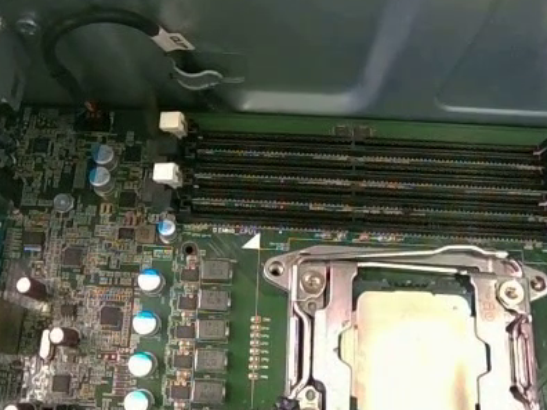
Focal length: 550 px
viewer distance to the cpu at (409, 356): 18.6 centimetres
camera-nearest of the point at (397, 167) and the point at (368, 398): the point at (368, 398)
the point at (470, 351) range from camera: 18.8 centimetres
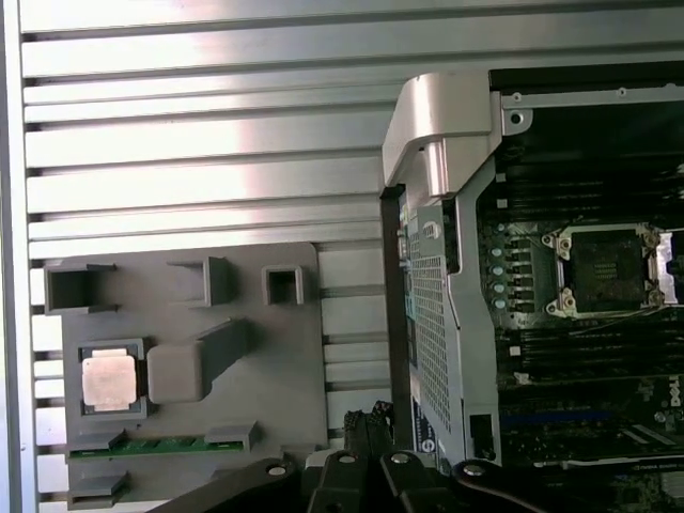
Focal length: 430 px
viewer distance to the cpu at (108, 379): 33.8 centimetres
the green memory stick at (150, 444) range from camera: 34.2 centimetres
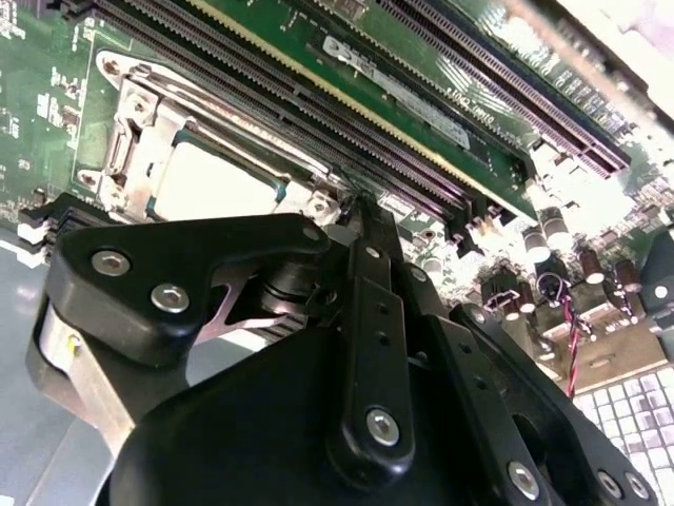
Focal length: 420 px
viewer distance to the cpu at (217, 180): 15.2 centimetres
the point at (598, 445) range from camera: 8.6 centimetres
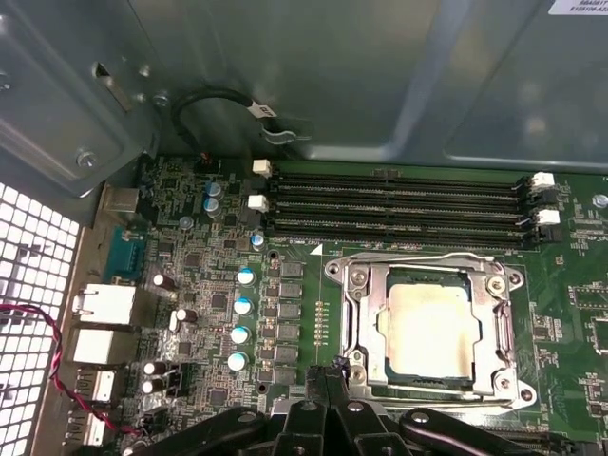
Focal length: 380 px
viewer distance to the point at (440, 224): 20.3 centimetres
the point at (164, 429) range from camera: 17.5 centimetres
